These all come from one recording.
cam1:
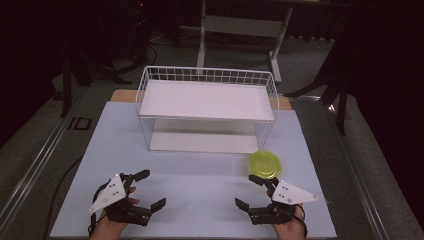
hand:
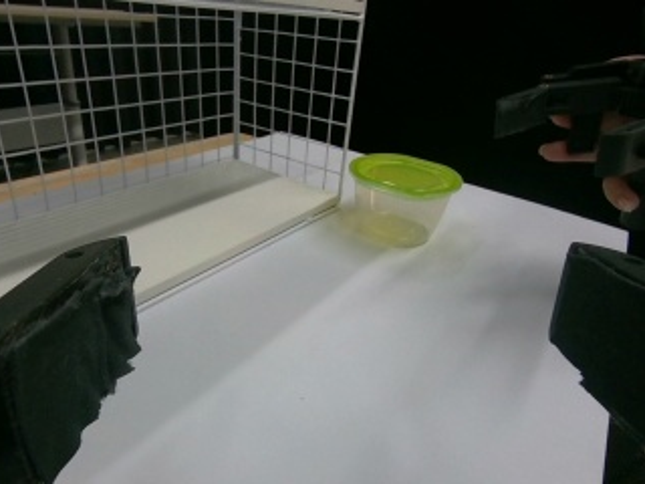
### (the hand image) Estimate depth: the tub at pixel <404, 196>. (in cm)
37.3

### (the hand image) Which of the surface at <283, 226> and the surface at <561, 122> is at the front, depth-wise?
surface at <561, 122>

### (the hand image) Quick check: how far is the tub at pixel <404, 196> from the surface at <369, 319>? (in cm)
11.7

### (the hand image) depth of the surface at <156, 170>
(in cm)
47.4

